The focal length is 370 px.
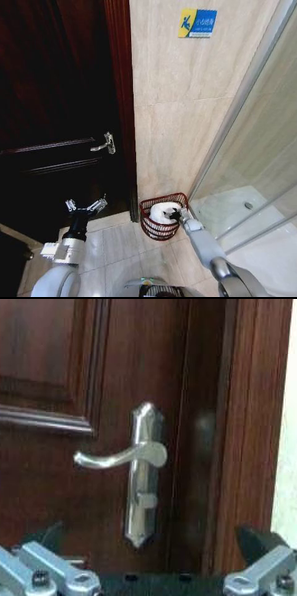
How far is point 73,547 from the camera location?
0.479 meters

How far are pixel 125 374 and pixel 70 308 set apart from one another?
0.097m

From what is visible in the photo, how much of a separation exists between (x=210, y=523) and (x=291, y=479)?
0.118m

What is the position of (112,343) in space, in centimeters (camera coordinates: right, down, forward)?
(-4.8, -10.4, 47.9)

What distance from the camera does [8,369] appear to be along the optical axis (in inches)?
17.30

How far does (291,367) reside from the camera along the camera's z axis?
1.520ft

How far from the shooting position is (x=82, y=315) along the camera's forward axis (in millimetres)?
465

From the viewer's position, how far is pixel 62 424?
46.3cm

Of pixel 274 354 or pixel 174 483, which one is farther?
pixel 174 483

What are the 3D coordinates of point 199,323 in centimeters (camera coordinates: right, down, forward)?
(6.8, -12.5, 48.5)

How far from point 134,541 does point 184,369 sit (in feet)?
0.617

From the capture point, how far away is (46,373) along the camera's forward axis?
45.5 cm

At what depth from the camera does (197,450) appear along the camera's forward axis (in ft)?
1.545

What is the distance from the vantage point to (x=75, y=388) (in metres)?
0.469

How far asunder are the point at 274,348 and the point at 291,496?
5.68 inches

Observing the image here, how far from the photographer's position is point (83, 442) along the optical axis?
18.65 inches

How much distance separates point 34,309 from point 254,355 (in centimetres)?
27.2

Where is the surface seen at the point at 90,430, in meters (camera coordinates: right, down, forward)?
(-0.077, -0.017, 0.475)

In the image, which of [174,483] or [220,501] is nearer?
[220,501]

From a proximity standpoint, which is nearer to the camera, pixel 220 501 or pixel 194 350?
pixel 220 501

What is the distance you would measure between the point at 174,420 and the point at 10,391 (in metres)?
0.218
